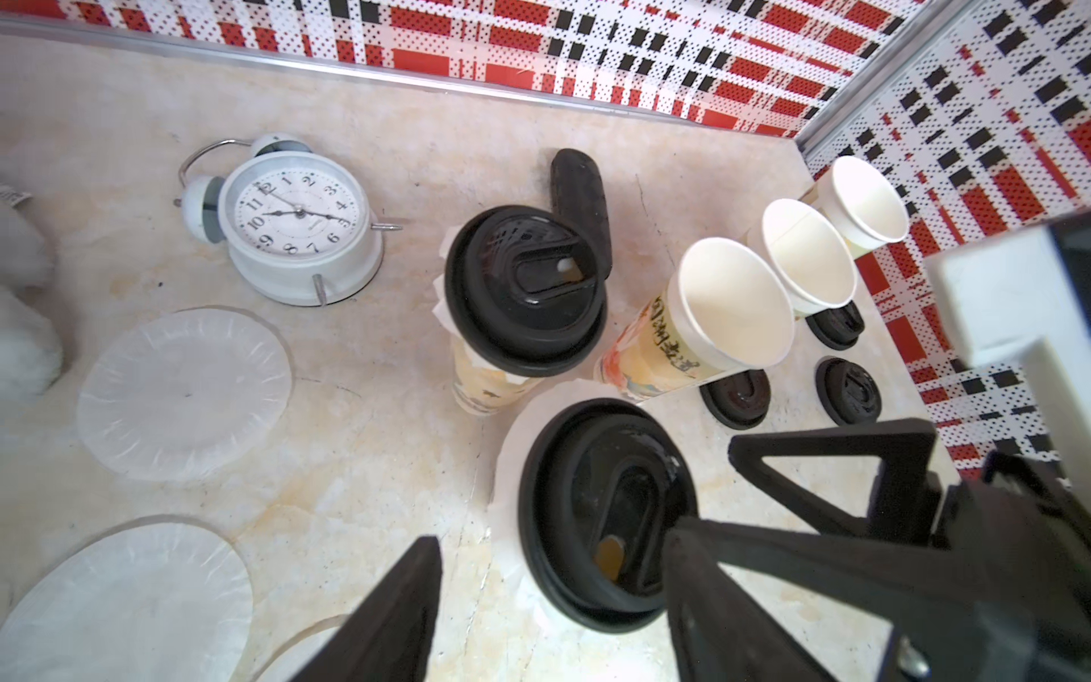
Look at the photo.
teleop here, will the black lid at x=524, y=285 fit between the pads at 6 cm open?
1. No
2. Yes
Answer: 1.
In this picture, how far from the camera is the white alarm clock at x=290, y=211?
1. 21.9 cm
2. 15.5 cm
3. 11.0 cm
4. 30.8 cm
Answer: 4.
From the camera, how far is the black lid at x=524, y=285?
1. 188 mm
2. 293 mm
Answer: 1.
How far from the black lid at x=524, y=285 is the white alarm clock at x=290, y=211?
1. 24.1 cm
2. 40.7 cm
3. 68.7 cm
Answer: 1.
